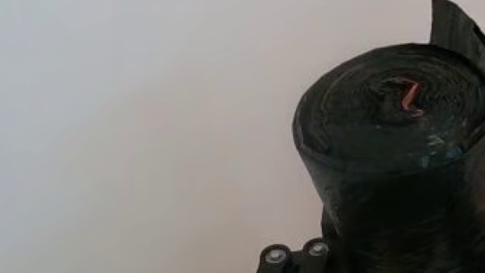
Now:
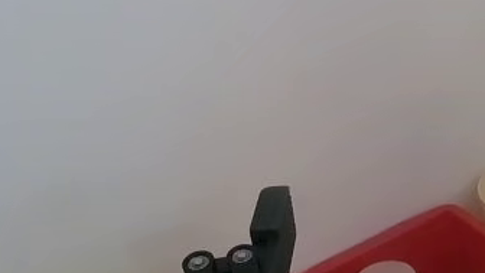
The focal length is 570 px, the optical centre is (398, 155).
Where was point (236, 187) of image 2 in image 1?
[275, 184]
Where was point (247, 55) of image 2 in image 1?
[266, 37]
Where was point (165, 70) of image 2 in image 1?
[178, 68]
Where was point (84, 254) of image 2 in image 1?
out of view
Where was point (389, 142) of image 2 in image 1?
hidden
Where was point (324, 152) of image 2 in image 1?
hidden
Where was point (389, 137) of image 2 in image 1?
hidden
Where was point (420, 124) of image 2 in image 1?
hidden
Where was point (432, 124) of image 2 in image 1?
hidden
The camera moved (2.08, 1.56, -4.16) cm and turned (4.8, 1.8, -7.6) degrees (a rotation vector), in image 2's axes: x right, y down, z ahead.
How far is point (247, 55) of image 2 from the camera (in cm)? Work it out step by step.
Match in image 1: (266, 37)
Lens distortion: small
With the camera's turn undone = (266, 37) rotated by (-4.8, -1.8, 7.6) degrees = (263, 68)
Shift in x = 263 − 247 = 16 px
Pixels from centre = 263 − 398 = -135 px
Depth = (focal length × move right − pixels from centre × move ahead) / shift = (570 × 2.08 − (-135) × (-4.16)) / 16 = (1185.6 − 561.6) / 16 = 624 / 16 = 39.0 cm
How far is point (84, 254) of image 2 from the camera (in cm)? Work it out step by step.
Match in image 1: out of view, so can't triangulate
Estimated depth ≈ 36.0 cm
